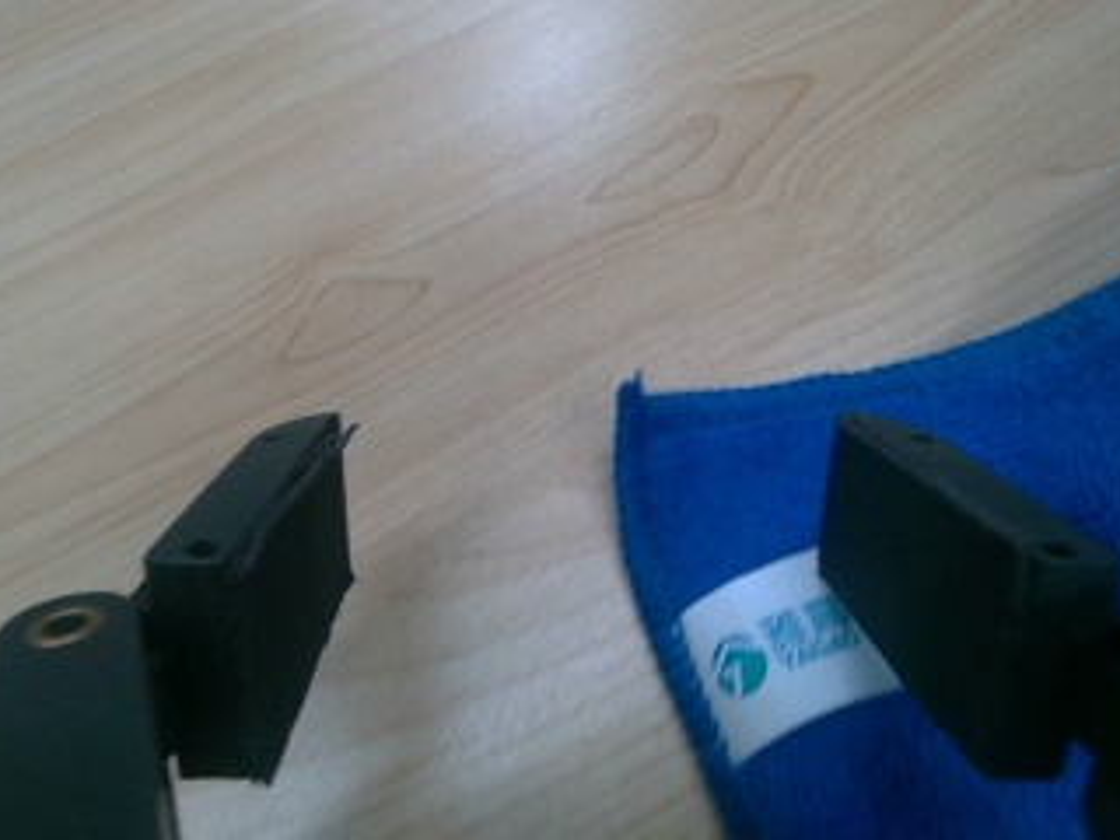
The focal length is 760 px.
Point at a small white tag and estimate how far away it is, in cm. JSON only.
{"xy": [789, 663], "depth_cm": 9.7}
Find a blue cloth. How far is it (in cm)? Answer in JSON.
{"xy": [1093, 400], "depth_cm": 10.3}
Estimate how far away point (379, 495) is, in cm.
12.7
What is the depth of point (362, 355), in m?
0.14
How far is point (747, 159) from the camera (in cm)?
15.8
